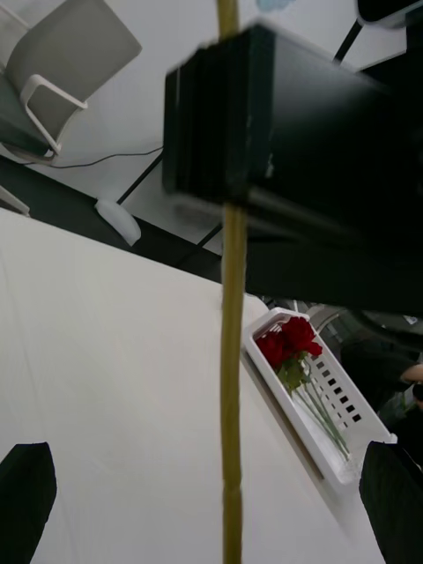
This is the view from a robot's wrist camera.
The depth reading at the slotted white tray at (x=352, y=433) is 33.1 inches.
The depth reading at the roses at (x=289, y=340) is 30.6 inches.
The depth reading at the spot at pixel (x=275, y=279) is 4.5 inches.
